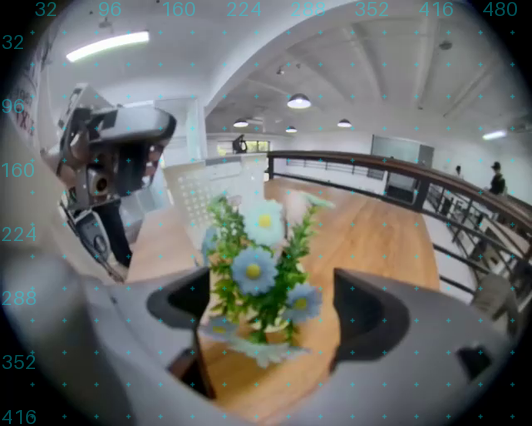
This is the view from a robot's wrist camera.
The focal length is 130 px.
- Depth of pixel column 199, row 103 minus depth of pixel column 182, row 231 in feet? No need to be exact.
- Around 6 feet, I think.
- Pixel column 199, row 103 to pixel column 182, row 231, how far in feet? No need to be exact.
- My estimate is 11 feet.
